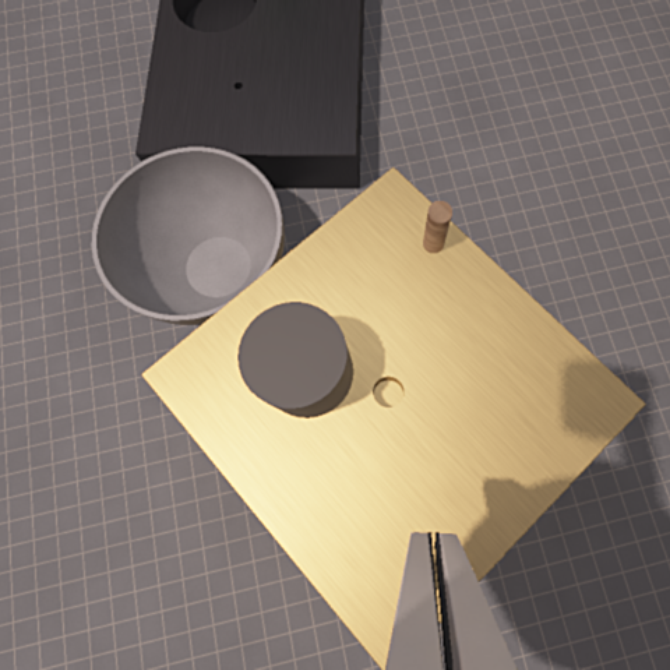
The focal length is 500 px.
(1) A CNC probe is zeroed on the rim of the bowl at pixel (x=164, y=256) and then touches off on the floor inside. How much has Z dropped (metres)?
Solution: 0.048 m
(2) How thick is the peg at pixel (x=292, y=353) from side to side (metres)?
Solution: 0.038 m
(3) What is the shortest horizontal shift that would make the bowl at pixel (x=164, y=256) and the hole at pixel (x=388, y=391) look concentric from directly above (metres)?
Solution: 0.131 m
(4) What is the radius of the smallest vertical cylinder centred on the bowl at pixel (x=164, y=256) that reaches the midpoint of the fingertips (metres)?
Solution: 0.170 m
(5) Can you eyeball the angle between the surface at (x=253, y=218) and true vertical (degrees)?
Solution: 39 deg
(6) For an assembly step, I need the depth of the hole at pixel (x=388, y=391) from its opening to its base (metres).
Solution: 0.011 m
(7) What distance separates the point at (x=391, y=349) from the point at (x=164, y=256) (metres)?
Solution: 0.158 m
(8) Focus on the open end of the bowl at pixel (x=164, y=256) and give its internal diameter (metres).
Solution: 0.090 m
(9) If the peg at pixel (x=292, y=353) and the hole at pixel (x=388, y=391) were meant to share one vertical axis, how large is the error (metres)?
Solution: 0.035 m
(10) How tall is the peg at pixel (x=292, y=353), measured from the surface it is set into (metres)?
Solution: 0.037 m
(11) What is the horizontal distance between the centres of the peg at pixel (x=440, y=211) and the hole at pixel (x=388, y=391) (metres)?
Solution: 0.070 m
